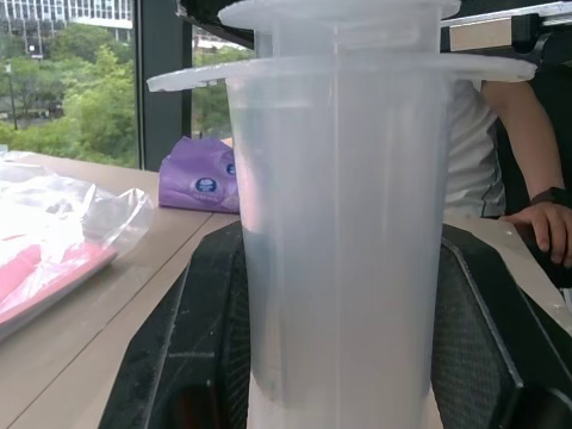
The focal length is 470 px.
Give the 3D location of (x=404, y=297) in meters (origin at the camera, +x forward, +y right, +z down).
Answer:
(0.077, 0.019, 0.013)

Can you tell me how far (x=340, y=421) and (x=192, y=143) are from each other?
0.519m

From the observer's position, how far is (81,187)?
0.460 meters

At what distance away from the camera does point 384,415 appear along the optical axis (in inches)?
3.29

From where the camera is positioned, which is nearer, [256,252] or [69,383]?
[256,252]

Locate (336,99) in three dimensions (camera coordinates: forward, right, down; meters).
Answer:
(0.066, 0.007, -0.016)

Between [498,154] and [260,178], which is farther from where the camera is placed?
[498,154]

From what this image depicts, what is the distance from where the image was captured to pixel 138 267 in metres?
0.443

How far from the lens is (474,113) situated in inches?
36.88

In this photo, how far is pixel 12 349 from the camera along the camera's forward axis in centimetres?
31.9

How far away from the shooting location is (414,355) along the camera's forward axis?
3.21 inches

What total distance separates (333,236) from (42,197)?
453 millimetres

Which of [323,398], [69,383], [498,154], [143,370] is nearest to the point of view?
[143,370]

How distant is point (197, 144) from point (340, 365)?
1.697 ft

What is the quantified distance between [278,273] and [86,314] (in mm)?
335

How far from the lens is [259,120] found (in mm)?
72

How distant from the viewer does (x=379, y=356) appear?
0.080m

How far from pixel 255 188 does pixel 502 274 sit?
4.0cm

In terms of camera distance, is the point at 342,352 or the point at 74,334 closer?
the point at 342,352

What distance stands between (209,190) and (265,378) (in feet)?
1.566

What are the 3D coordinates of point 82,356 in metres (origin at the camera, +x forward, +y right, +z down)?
(0.323, -0.138, 0.097)

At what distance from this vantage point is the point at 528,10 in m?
0.106

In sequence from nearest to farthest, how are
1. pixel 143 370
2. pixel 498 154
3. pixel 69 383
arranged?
1. pixel 143 370
2. pixel 69 383
3. pixel 498 154
